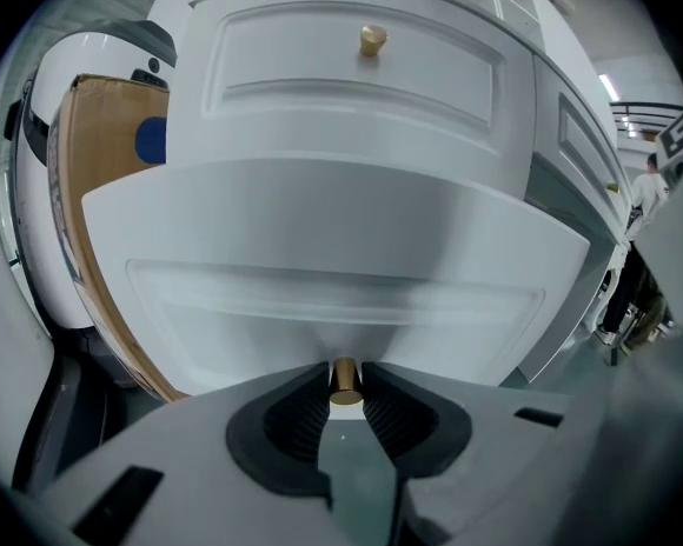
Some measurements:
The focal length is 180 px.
Quick check: how far is pixel [420, 171] from pixel [324, 115]?
1. 0.062m
2. 0.092m
Answer: 2. 0.092m
What's nearer the camera in this picture, pixel [324, 115] or pixel [420, 171]?
1. pixel [324, 115]
2. pixel [420, 171]
Answer: 1. pixel [324, 115]
Pixel [196, 154] — depth?
1. 0.116m
2. 0.202m
Answer: 1. 0.116m
What's the camera's distance to pixel [418, 162]?
1. 0.191m
2. 0.064m
3. 0.092m
4. 0.133m
Answer: 4. 0.133m
Give the depth of pixel [389, 139] relative to the camera.
1. 0.200m
2. 0.325m
3. 0.122m
Answer: 3. 0.122m
pixel [478, 150] further than 0.051m from cam
1. Yes
2. No
Answer: 1. Yes
